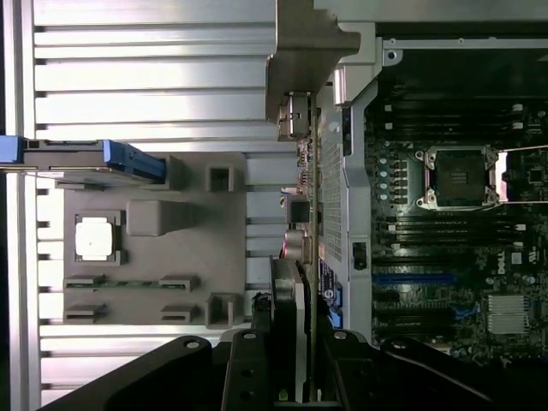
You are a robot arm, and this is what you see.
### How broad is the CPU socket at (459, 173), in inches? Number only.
3

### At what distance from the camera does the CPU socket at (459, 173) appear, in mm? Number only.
386

